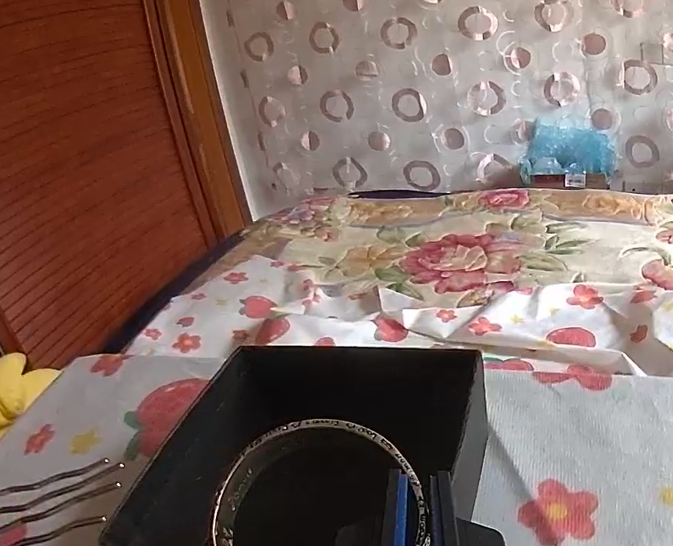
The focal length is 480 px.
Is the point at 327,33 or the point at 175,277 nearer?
the point at 175,277

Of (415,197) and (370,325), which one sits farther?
(415,197)

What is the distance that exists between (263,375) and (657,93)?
1935mm

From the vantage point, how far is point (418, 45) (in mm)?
1803

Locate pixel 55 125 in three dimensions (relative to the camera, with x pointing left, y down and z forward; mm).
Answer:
(626, -353, 900)

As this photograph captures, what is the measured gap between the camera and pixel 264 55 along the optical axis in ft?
6.72

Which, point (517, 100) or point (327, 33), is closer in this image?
point (517, 100)

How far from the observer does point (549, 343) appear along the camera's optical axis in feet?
2.20

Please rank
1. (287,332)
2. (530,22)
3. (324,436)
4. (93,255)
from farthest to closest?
(530,22), (93,255), (287,332), (324,436)

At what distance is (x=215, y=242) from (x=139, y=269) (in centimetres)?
30.7

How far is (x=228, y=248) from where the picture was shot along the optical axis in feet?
4.29

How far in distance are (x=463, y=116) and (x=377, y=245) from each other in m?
0.98

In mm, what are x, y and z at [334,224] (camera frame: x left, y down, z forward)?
(8, -134, 1333)

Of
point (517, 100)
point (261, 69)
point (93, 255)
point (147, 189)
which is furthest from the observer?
point (261, 69)

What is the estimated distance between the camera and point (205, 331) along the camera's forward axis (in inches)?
34.85

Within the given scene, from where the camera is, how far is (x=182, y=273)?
122.6 cm

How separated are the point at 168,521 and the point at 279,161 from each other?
7.191 ft

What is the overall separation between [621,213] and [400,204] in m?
0.61

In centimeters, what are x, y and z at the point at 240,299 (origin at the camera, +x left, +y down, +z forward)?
(20.1, 5.1, 99.4)

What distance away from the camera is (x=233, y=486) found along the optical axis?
0.408ft

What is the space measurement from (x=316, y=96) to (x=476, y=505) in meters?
2.09

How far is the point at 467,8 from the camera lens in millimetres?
1664

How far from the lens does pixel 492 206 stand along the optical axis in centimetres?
123.0
